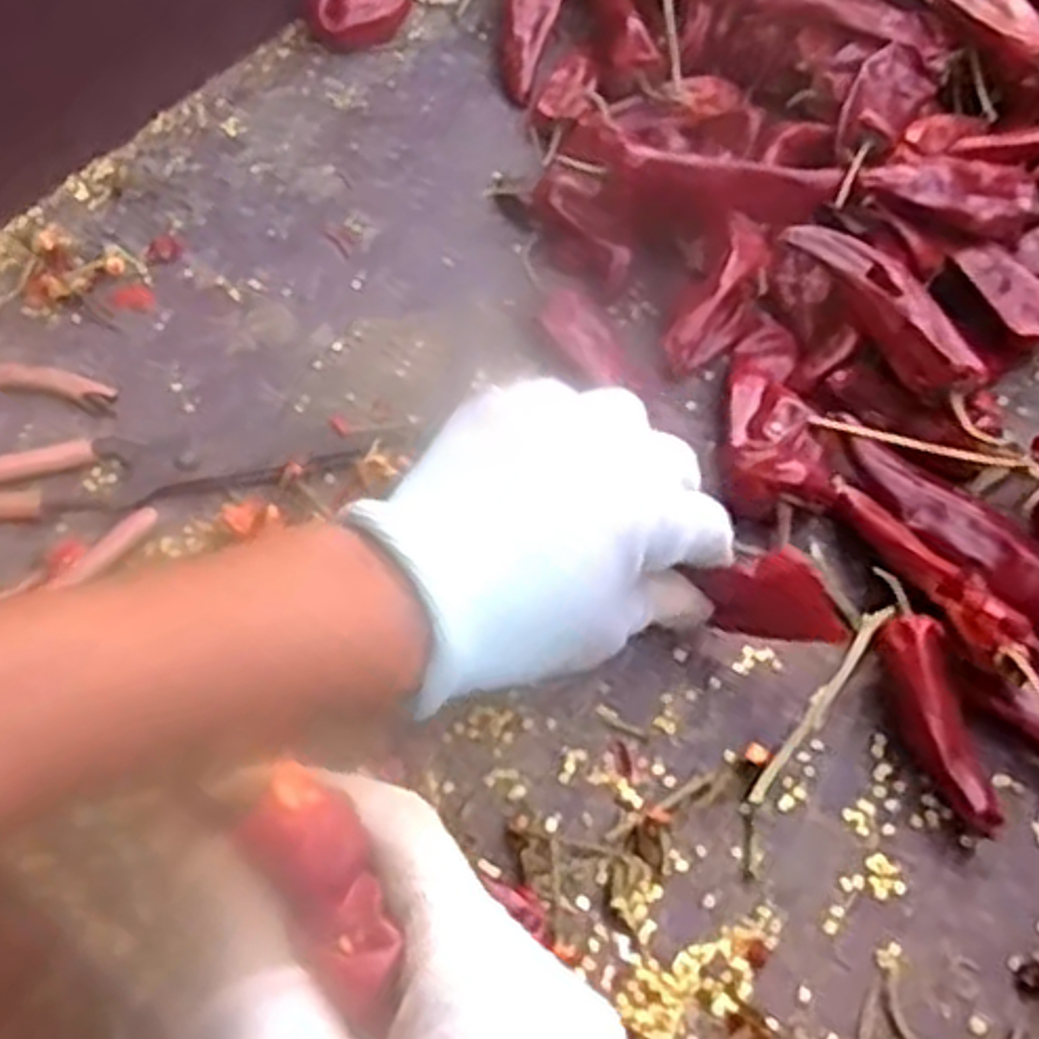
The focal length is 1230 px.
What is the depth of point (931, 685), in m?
0.40
